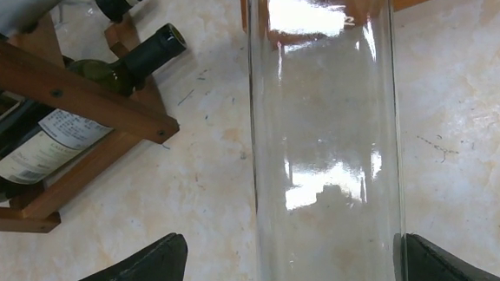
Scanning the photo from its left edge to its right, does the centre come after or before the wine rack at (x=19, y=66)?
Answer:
after
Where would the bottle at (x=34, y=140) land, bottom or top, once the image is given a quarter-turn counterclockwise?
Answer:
bottom
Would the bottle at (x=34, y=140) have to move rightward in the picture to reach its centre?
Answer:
yes
